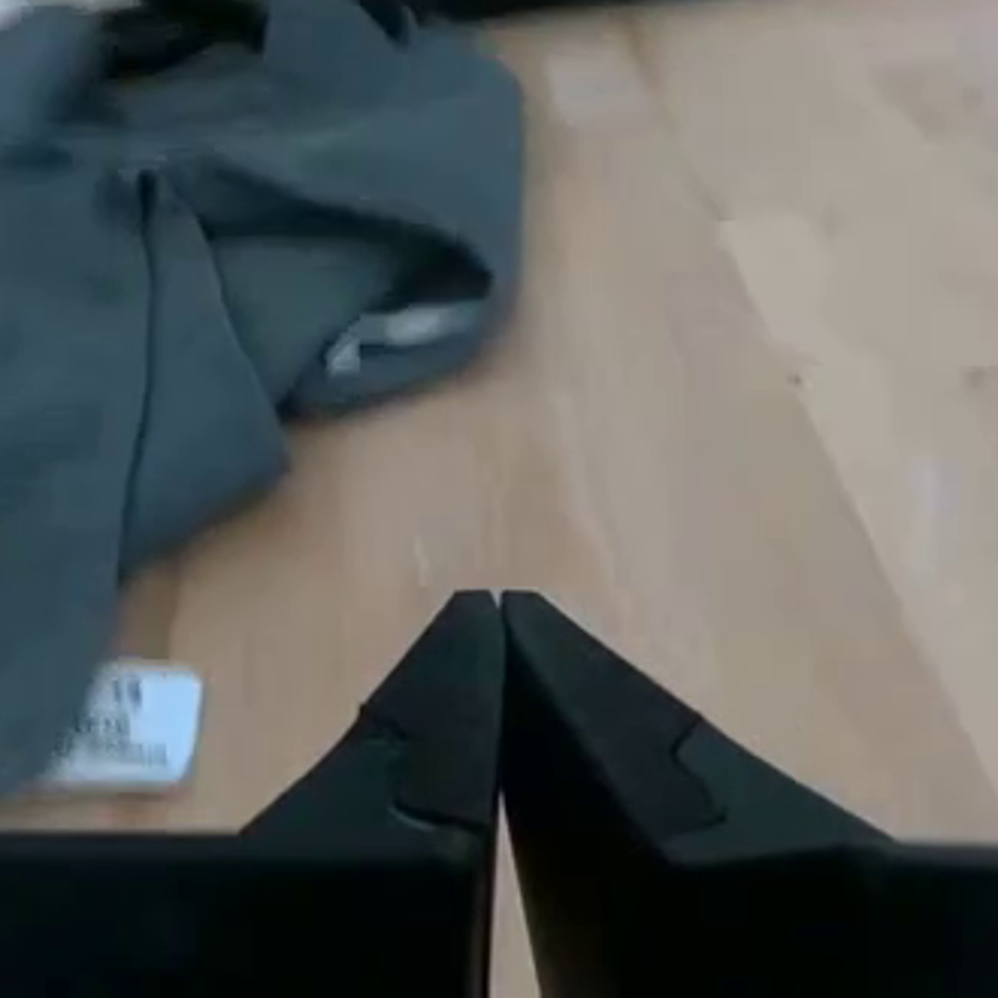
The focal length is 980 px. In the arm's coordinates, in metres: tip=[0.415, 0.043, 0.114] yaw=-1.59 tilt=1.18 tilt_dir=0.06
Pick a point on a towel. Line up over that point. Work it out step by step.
Towel: pixel (198, 409)
Where the gripper would land: (575, 991)
Gap right in the image ≈ -0.093 m
Gap up in the image ≈ 0.159 m
Image right, in the arm's axes = (cos(yaw), sin(yaw)) = (cos(-1.59), sin(-1.59)) = (-0.019, -1.000)
Image up, in the arm's axes = (-sin(yaw), cos(yaw)) = (1.000, -0.019)
Move = gap right · image right + gap up · image up = -0.093 · (-0.019, -1.000) + 0.159 · (1.000, -0.019) = (0.161, 0.090) m
New position = tip + move = (0.415, 0.043) + (0.161, 0.090) = (0.576, 0.133) m
Distance to move = √(0.161² + 0.090²) = 0.184 m
Already lined up (within 0.02 m)? 0.184 ≥ 0.02, so no
